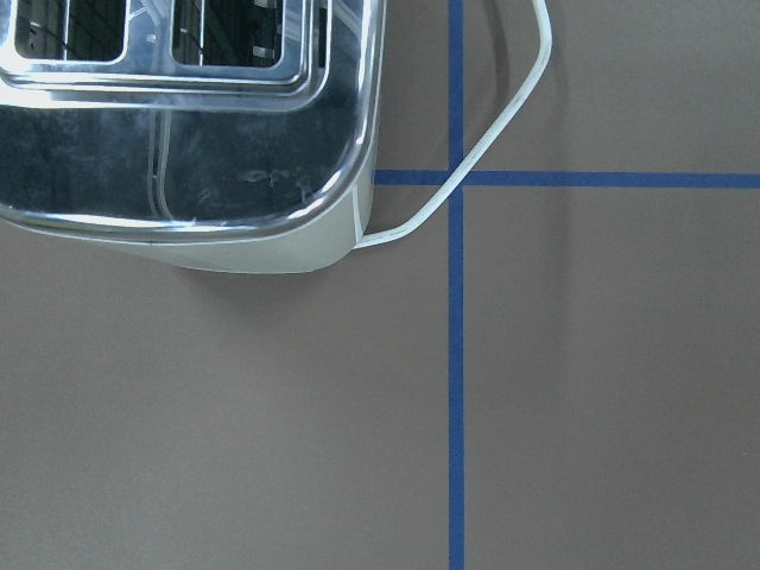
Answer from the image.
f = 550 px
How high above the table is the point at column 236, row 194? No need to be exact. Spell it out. Eighteen centimetres
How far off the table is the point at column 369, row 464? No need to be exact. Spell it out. Zero centimetres
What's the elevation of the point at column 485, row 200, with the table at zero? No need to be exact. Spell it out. Zero centimetres
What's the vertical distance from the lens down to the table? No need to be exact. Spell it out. Thirty-seven centimetres
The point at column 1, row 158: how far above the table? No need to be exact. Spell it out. Eighteen centimetres
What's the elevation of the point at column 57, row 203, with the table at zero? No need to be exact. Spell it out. Eighteen centimetres
